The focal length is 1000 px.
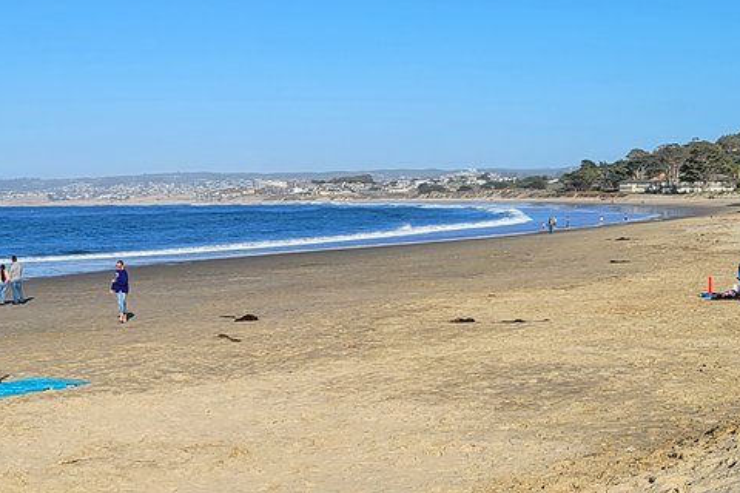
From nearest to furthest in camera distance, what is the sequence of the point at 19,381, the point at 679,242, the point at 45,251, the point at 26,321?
the point at 19,381 → the point at 26,321 → the point at 679,242 → the point at 45,251

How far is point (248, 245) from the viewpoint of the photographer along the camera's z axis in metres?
56.5

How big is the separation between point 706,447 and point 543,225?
213 feet

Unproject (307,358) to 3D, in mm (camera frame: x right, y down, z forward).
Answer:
(-923, 1652, 14822)

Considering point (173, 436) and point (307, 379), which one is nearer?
point (173, 436)

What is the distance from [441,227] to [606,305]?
5752 cm

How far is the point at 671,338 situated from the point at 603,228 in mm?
44830

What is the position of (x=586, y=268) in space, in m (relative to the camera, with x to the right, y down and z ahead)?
(6.44, 0.67, 29.93)

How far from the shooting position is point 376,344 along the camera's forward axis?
15.9 m

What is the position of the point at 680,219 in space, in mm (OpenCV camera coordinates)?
(20571, -1785, 66686)

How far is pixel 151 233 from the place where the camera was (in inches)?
3065

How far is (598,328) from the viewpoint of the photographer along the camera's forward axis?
54.3 ft

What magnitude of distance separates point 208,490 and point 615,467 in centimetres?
348

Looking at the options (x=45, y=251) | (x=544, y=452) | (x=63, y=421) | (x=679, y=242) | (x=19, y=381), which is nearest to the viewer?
(x=544, y=452)

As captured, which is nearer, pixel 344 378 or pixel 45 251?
pixel 344 378

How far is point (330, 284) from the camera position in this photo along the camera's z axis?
28.5 meters

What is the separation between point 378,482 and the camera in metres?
8.70

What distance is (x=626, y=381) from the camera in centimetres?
1227

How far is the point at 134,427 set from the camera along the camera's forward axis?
10.9 metres

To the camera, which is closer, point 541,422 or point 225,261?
point 541,422

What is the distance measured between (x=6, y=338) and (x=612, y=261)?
20120 millimetres

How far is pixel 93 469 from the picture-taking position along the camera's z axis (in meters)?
9.35

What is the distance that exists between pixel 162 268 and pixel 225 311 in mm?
16367
